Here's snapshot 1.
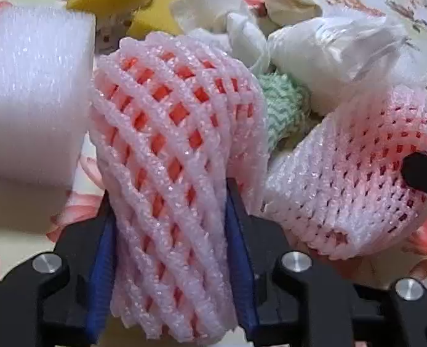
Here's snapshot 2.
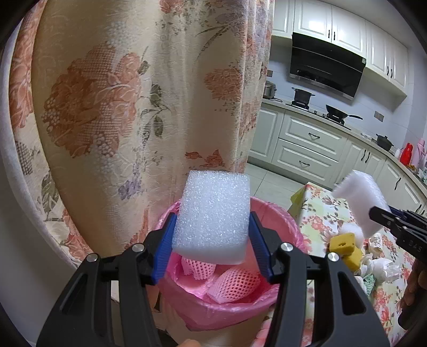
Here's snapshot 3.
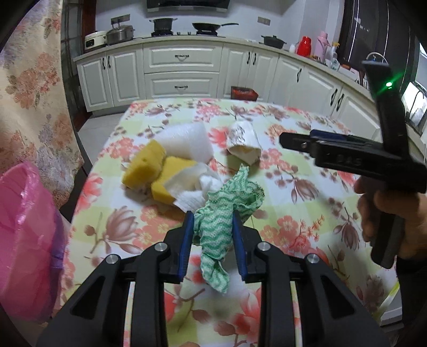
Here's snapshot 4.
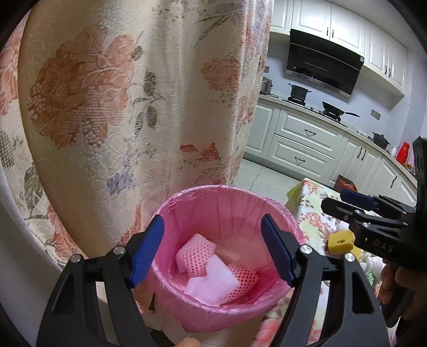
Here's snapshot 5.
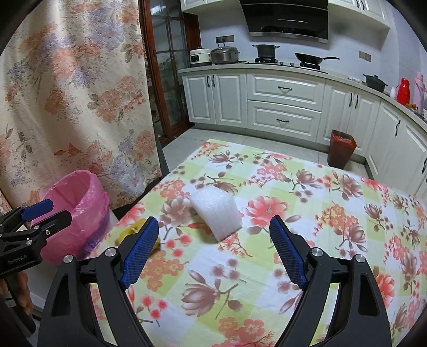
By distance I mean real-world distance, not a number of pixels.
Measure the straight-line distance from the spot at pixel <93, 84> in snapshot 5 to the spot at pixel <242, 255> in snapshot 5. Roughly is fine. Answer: Approx. 23 inches.
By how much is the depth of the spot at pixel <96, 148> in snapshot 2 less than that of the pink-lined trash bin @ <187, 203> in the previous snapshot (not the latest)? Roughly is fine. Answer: 8 inches.
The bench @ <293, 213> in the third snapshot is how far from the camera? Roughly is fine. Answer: Approx. 8 inches.
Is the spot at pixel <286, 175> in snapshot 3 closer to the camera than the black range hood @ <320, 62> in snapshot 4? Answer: Yes.
